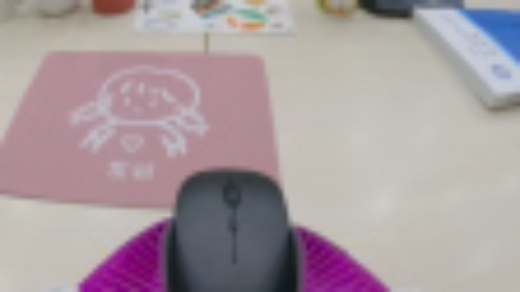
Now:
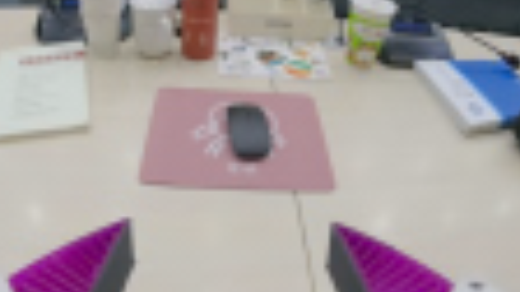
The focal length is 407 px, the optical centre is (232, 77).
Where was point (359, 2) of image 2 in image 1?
out of view
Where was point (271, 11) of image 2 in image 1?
out of view
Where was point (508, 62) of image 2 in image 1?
out of view
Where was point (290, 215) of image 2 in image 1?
hidden
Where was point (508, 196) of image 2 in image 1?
out of view
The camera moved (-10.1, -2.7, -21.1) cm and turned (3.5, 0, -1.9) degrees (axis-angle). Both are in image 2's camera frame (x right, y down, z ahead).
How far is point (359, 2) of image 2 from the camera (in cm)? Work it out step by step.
In image 1: out of view, so can't triangulate
Depth: about 71.1 cm
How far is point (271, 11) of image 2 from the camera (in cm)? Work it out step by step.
In image 1: out of view, so can't triangulate
Depth: about 84.8 cm
